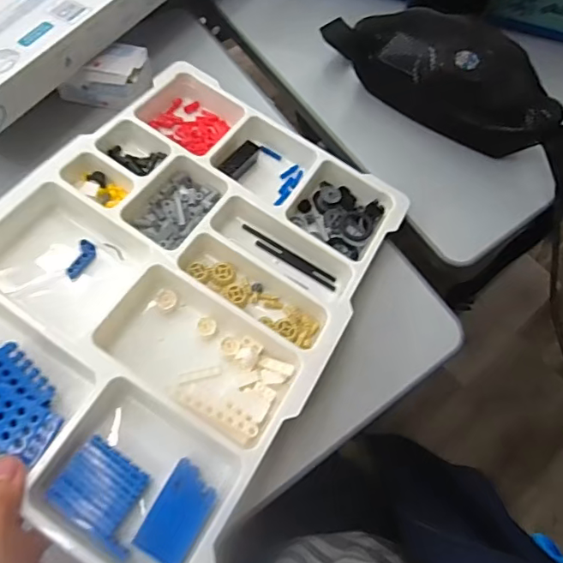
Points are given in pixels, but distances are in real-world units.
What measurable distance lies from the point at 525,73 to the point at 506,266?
0.583 meters

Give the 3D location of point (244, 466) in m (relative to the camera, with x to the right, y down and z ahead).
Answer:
(-0.024, 0.116, 0.353)

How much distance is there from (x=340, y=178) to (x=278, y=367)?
196 mm

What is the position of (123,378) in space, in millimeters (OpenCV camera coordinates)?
(-107, 63, 360)

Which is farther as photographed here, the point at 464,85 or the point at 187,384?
the point at 464,85

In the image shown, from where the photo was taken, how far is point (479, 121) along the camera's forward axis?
48.9 centimetres

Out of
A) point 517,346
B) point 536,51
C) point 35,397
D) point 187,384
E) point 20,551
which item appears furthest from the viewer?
point 517,346

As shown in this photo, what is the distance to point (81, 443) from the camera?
0.348 m

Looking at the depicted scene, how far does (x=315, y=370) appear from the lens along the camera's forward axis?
1.279ft

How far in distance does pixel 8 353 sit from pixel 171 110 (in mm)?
269

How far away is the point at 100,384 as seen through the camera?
1.162ft

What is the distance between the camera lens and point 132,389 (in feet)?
1.188

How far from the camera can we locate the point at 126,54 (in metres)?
0.493

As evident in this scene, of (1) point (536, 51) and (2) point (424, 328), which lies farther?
(1) point (536, 51)

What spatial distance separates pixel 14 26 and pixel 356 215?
16.10 inches

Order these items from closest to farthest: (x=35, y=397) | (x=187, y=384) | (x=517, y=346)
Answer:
(x=35, y=397)
(x=187, y=384)
(x=517, y=346)

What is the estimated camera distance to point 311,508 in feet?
2.005

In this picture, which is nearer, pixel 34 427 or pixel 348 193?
pixel 34 427

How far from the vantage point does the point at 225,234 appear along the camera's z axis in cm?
44.4

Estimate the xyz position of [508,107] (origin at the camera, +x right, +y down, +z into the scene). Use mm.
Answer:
(207, -160, 468)

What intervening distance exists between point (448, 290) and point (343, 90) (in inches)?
20.76

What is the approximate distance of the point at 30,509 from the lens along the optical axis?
0.321m

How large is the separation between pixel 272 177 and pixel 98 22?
218 millimetres
